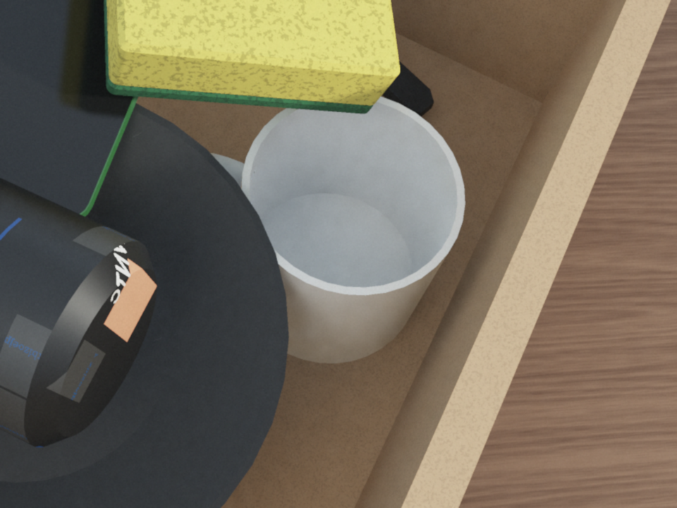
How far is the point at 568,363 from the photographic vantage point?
462 mm

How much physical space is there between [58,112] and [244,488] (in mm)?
178

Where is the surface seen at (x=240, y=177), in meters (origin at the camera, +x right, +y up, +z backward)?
(-0.039, 0.030, -0.387)

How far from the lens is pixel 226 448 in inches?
13.46

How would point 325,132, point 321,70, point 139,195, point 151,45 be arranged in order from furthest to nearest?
point 325,132, point 139,195, point 321,70, point 151,45

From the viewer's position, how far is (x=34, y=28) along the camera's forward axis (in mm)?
342

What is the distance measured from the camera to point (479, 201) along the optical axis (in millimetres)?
486

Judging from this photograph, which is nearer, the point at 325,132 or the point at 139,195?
the point at 139,195

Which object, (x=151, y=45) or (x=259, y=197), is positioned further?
(x=259, y=197)

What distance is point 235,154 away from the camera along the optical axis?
1.570 ft

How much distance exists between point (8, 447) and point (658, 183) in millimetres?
344

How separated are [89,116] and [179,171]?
3.9 centimetres

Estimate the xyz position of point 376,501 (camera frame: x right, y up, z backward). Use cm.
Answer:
(1.3, -8.5, -33.7)

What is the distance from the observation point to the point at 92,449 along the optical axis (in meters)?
0.34

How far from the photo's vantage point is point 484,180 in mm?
490

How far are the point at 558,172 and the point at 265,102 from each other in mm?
110

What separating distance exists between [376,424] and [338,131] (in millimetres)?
131

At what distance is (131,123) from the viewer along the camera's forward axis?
36.3cm

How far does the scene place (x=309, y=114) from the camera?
396 mm

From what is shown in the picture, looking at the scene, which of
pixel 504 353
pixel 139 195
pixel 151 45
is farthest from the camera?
pixel 139 195

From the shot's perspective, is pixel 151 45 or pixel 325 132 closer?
pixel 151 45

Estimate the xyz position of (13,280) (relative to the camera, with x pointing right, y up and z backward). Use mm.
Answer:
(-86, -7, -256)

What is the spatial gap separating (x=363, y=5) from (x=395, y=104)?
5.7 centimetres
